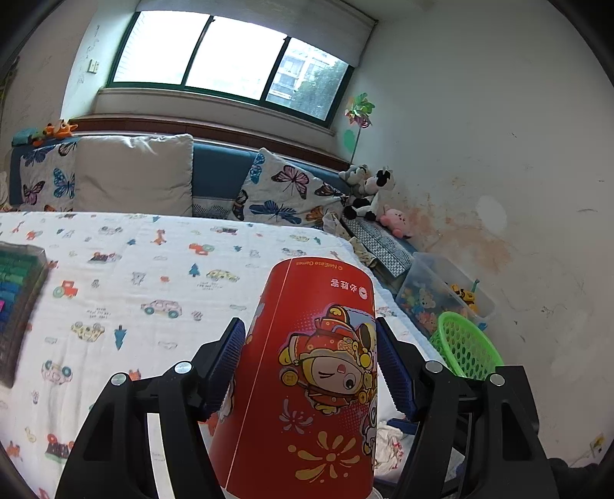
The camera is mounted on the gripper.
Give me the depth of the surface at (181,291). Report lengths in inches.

11.4 inches

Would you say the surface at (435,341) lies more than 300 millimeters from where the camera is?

yes

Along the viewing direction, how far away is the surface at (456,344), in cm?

50.8 centimeters

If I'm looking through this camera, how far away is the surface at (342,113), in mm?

1812 millimeters

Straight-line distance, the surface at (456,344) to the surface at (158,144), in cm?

130.5 centimeters

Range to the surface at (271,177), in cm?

111.2 centimeters

